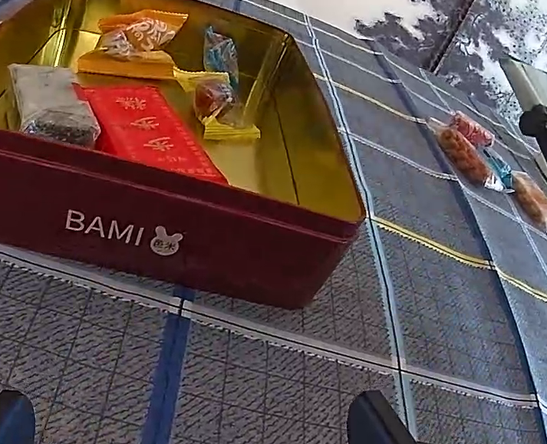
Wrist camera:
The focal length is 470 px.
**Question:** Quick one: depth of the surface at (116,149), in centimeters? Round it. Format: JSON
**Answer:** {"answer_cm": 21}

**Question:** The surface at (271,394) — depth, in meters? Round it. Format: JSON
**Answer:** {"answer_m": 0.17}

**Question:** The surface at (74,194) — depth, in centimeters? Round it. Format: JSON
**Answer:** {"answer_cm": 15}

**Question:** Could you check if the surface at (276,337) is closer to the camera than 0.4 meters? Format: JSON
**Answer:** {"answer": true}

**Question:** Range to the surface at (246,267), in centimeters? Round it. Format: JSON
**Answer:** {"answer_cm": 19}

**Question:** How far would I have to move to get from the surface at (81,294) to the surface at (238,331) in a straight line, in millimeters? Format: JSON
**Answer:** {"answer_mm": 63}

